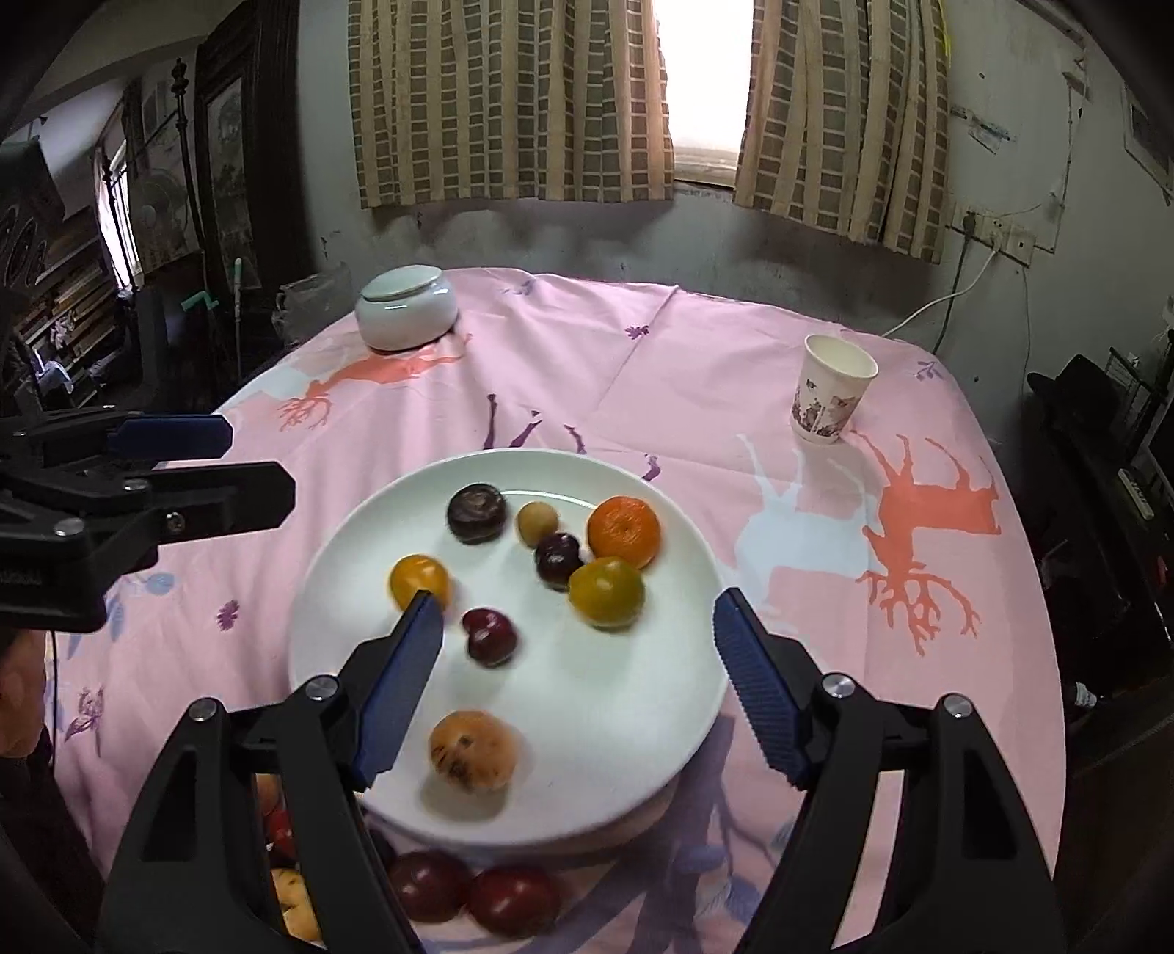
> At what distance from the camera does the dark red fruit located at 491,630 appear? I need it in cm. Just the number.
22.8
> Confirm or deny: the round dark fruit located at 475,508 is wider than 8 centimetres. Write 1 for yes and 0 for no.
0
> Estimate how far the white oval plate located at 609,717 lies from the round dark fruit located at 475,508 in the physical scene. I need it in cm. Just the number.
15.8
